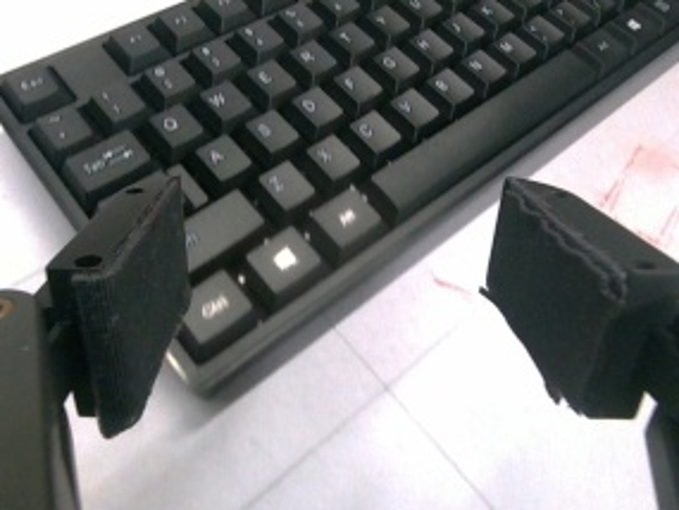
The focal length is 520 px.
how much further back is the point at 546,67 compared to the point at 394,172
(A) 3.7 centimetres
(B) 30.9 centimetres
(C) 15.2 centimetres
(D) 7.5 centimetres
Answer:
A
the depth at the keyboard located at 337,84?
(A) 9.8 centimetres
(B) 5.4 centimetres
(C) 33.0 centimetres
(D) 18.0 centimetres
Answer:
D
Let me check the distance from the point at 599,484 to the keyboard located at 337,84.
(A) 7.9 centimetres
(B) 14.6 centimetres
Answer:
B
Camera-to-point at 451,110 range?
(A) 18.6 centimetres
(B) 27.0 centimetres
Answer:
A
Camera-to-point at 599,484 range?
(A) 14.5 centimetres
(B) 29.2 centimetres
Answer:
A
whats closer to the camera the point at 546,361 or the point at 630,220
(A) the point at 546,361
(B) the point at 630,220
Answer:
A
